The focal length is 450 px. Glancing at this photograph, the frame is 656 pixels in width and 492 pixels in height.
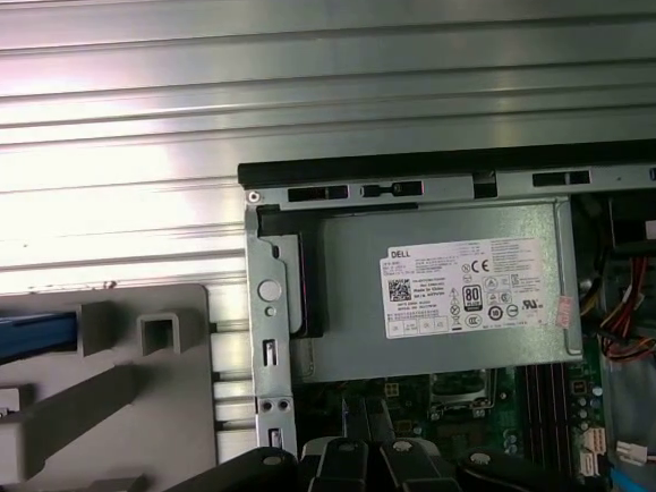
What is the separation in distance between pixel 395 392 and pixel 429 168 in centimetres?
20.0

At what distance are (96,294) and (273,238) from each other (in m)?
0.238

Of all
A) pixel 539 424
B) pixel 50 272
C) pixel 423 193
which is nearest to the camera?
pixel 423 193

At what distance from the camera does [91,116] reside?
37.6 centimetres

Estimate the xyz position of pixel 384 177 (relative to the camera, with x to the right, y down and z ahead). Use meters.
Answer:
(0.026, -0.031, 0.202)

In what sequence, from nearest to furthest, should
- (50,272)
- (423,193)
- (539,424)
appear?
1. (423,193)
2. (539,424)
3. (50,272)

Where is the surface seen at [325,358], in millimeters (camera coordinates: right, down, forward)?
(-1, 52, 208)

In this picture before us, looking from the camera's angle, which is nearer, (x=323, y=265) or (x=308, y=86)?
(x=323, y=265)

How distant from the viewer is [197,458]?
35.9 centimetres

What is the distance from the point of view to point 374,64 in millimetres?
376

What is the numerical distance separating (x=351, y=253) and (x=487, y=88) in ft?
0.815

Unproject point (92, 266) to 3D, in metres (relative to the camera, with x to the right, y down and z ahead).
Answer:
(-0.193, 0.017, 0.371)

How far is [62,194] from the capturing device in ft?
1.225

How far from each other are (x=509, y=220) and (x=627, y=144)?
63 mm

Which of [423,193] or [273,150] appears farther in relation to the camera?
[273,150]

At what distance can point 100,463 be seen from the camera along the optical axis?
35.8cm

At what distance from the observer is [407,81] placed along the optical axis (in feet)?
1.232

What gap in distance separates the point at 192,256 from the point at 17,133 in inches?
7.05

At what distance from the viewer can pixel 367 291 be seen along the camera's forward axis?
20.9 cm

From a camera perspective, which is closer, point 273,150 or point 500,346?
point 500,346

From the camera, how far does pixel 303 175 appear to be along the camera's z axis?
0.201m

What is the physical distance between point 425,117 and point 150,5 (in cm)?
25.2

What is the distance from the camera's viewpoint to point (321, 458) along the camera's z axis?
0.106 meters
